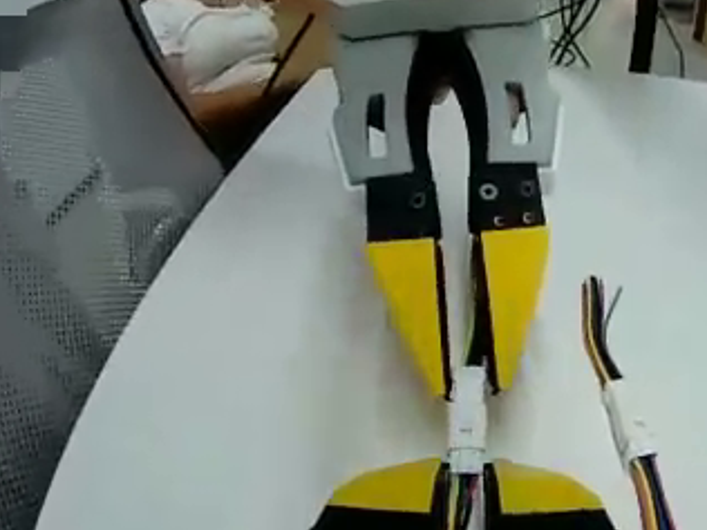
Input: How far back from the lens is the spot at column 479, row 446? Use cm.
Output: ~12.6 centimeters
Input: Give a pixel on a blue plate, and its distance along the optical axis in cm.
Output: There isn't a blue plate in this view.
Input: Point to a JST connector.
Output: column 466, row 432
